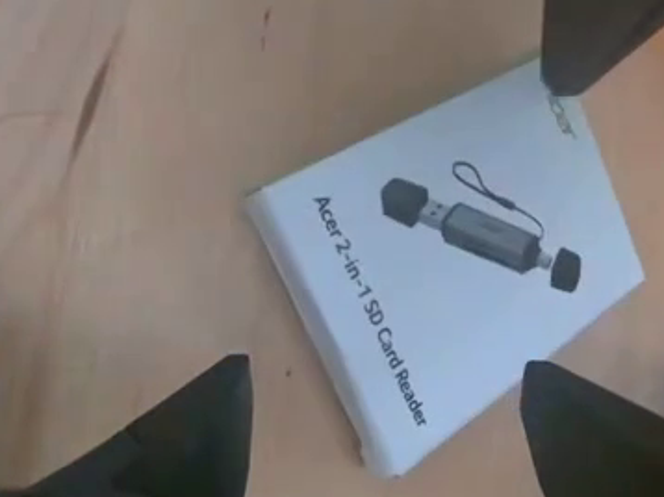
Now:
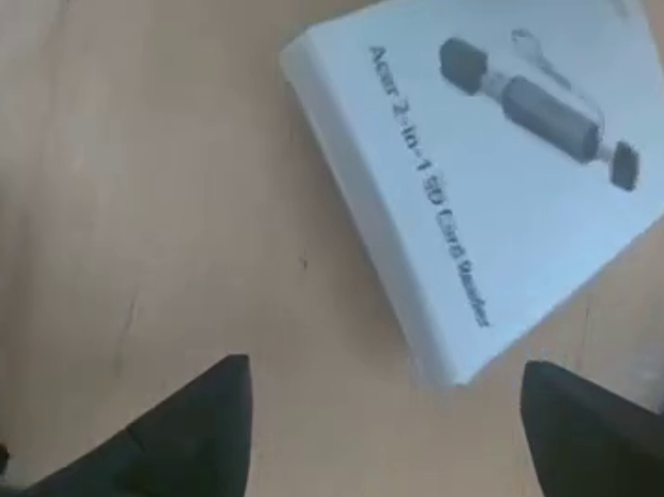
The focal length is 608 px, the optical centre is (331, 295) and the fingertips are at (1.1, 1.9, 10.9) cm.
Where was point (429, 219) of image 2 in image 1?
[370, 338]
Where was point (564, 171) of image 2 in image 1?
[503, 281]
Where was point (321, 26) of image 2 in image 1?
[273, 185]
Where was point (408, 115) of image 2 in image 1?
[350, 252]
